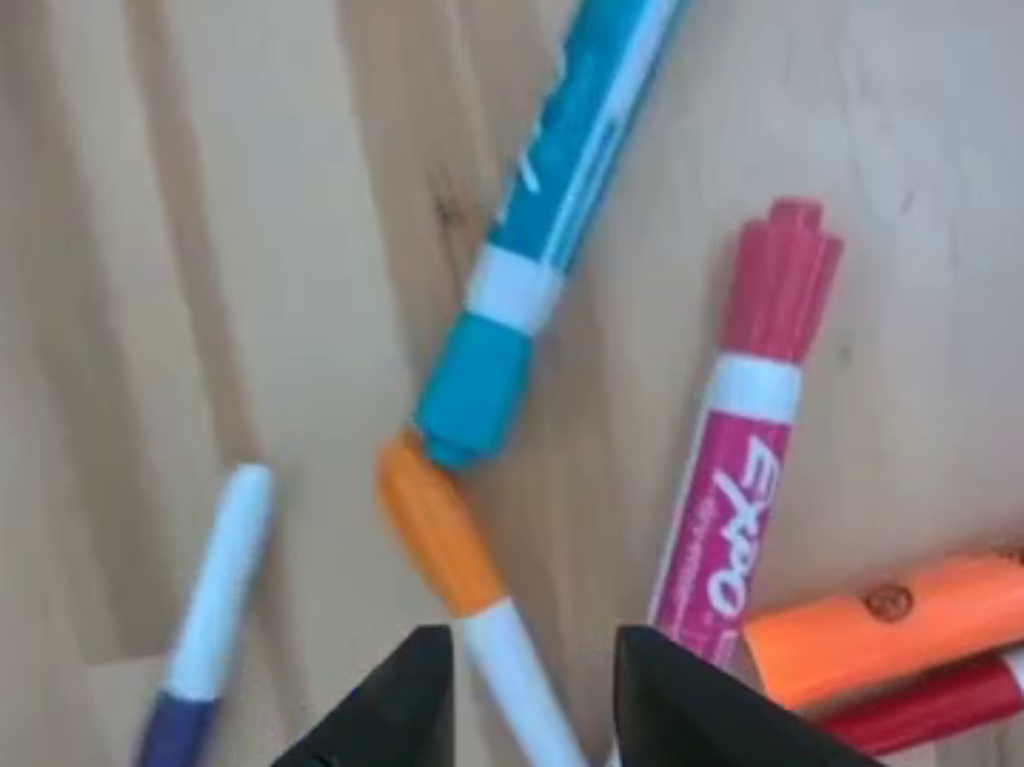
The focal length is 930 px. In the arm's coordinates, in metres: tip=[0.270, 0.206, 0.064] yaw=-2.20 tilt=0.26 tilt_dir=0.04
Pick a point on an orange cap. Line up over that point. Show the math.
Orange cap: pixel (420, 497)
Spot straight below the gripper: (564, 529)
Offset right in the image ≈ -0.027 m
Offset up in the image ≈ 0.007 m
Image right, in the arm's axes = (cos(yaw), sin(yaw)) = (cos(-2.20), sin(-2.20)) = (-0.589, -0.808)
Image up, in the arm's axes = (-sin(yaw), cos(yaw)) = (0.808, -0.589)
Move = offset right × image right + offset up × image up = -0.027 × (-0.589, -0.808) + 0.007 × (0.808, -0.589) = (0.022, 0.018) m
Target = tip + move = (0.270, 0.206) + (0.022, 0.018) = (0.292, 0.224) m
Length of the move = √(0.022² + 0.018²) = 0.028 m
Lined up already (within 0.02 m)? 0.028 ≥ 0.02, so no
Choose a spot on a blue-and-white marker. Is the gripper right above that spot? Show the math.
Blue-and-white marker: pixel (477, 437)
Spot straight below the gripper: (564, 529)
Offset right in the image ≈ -0.016 m
Offset up in the image ≈ 0.020 m
Image right, in the arm's axes = (cos(yaw), sin(yaw)) = (cos(-2.20), sin(-2.20)) = (-0.589, -0.808)
Image up, in the arm's axes = (-sin(yaw), cos(yaw)) = (0.808, -0.589)
Move = offset right × image right + offset up × image up = -0.016 × (-0.589, -0.808) + 0.020 × (0.808, -0.589) = (0.026, 0.001) m
Target = tip + move = (0.270, 0.206) + (0.026, 0.001) = (0.296, 0.207) m
Length of the move = √(0.026² + 0.001²) = 0.026 m
Lined up (within 0.02 m)? 0.026 ≥ 0.02, so no
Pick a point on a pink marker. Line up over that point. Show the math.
Pink marker: pixel (788, 255)
Spot straight below the gripper: (564, 529)
Offset right in the image ≈ 0.038 m
Offset up in the image ≈ 0.053 m
Image right, in the arm's axes = (cos(yaw), sin(yaw)) = (cos(-2.20), sin(-2.20)) = (-0.589, -0.808)
Image up, in the arm's axes = (-sin(yaw), cos(yaw)) = (0.808, -0.589)
Move = offset right × image right + offset up × image up = 0.038 × (-0.589, -0.808) + 0.053 × (0.808, -0.589) = (0.020, -0.062) m
Target = tip + move = (0.270, 0.206) + (0.020, -0.062) = (0.290, 0.144) m
Length of the move = √(0.020² + (-0.062)²) = 0.065 m
Lined up already (within 0.02 m)? 0.065 ≥ 0.02, so no
